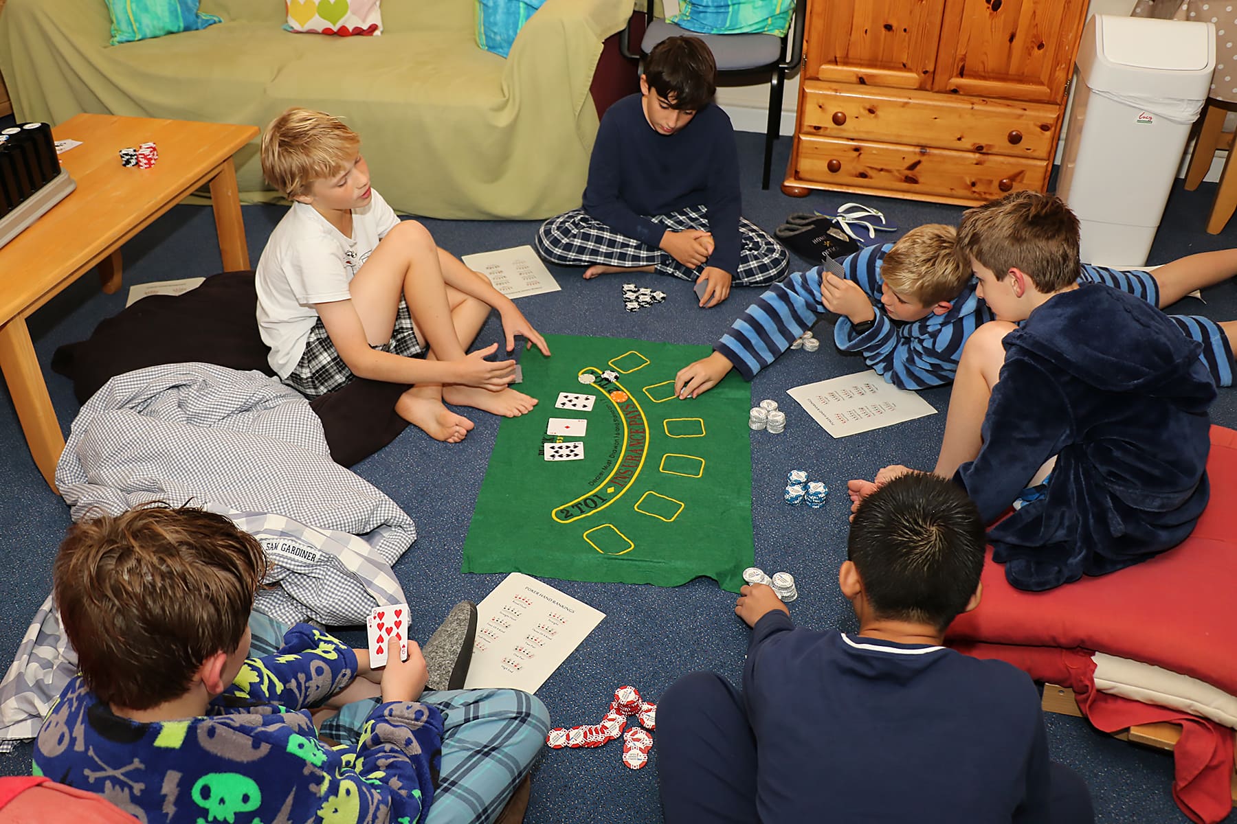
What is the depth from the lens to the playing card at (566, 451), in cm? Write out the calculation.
Edge pixels: (543, 452), (584, 450)
Real size parallel to the image plane ~ 10.6 cm
Size in pixels = sqrt((584 - 543)**2 + (452 - 450)**2) = 41 px
Focal length ~ 960 px
Distance = focal length * real size / size in pixels = 960 * 10.6 / 41 = 248.2 cm
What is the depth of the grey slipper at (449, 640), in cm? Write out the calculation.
Edge pixels: (461, 601), (441, 690)
Real size parallel to the image plane ~ 17.7 cm
Size in pixels = sqrt((461 - 441)**2 + (690 - 601)**2) = 91 px
Distance = focal length * real size / size in pixels = 960 * 17.7 / 91 = 186.7 cm
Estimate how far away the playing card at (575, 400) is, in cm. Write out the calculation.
Edge pixels: (556, 399), (594, 403)
Real size parallel to the image plane ~ 10.6 cm
Size in pixels = sqrt((594 - 556)**2 + (403 - 399)**2) = 38 px
Distance = focal length * real size / size in pixels = 960 * 10.6 / 38 = 267.8 cm
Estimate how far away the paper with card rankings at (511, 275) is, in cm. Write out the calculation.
Edge pixels: (461, 258), (560, 288)
Real size parallel to the image plane ~ 35.4 cm
Size in pixels = sqrt((560 - 461)**2 + (288 - 258)**2) = 103 px
Distance = focal length * real size / size in pixels = 960 * 35.4 / 103 = 329.9 cm
